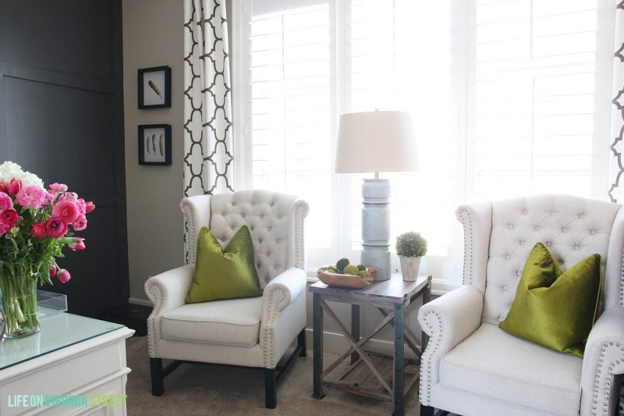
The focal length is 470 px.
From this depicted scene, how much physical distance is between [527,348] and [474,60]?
1.56m

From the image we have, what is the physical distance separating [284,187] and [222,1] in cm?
133

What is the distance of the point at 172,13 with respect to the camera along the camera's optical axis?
3.57 metres

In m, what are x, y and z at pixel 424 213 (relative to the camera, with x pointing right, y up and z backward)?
(0.67, -0.03, -2.77)

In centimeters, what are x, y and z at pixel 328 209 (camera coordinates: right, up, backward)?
(11, -1, -304)

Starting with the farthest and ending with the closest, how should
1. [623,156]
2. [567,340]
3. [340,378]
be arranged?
[340,378], [623,156], [567,340]

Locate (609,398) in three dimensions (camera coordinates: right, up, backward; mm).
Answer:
(1011, -646, -1584)

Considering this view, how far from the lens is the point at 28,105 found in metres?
3.20

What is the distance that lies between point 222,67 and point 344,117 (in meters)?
1.23

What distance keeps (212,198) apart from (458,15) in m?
1.85

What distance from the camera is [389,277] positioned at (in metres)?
2.53

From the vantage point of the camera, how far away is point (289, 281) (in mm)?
2434

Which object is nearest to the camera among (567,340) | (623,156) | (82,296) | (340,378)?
(567,340)

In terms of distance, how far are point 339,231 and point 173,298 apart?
110 cm

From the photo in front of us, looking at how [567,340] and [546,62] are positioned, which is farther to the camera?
[546,62]

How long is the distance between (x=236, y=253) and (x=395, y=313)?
101 cm

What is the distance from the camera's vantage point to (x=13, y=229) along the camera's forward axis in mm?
1480

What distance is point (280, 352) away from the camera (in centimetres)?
241

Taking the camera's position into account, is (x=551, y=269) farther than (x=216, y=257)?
No

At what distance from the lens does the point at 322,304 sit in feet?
8.04

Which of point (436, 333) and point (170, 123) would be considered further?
point (170, 123)

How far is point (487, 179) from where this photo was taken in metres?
2.62

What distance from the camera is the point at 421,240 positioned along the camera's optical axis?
2.51 metres
